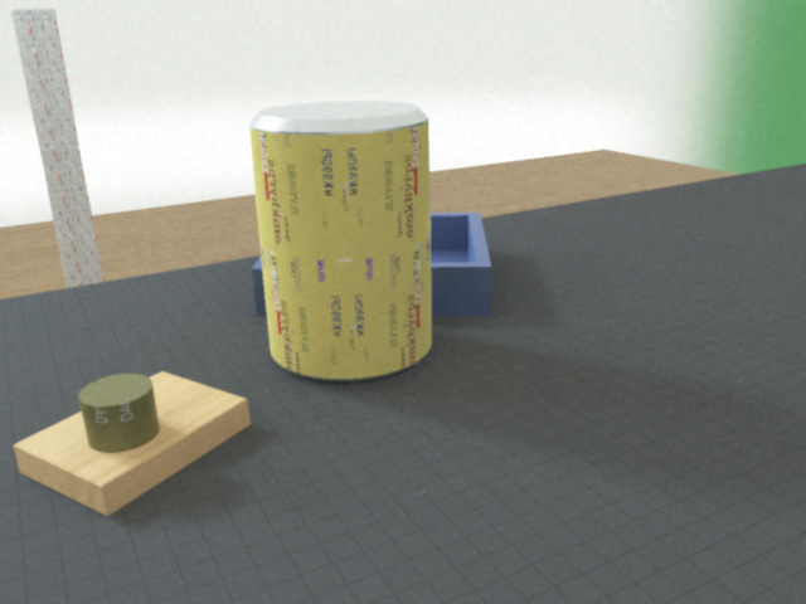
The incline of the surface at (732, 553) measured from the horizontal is 0°.
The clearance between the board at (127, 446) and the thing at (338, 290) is 3.6 cm.
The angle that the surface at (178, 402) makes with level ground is 0°.
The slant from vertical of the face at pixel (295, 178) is 0°.
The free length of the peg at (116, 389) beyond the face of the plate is 1.8 cm.
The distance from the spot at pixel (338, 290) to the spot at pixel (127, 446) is 9.6 cm.
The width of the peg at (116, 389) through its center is 2.4 cm.
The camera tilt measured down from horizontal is 21°.
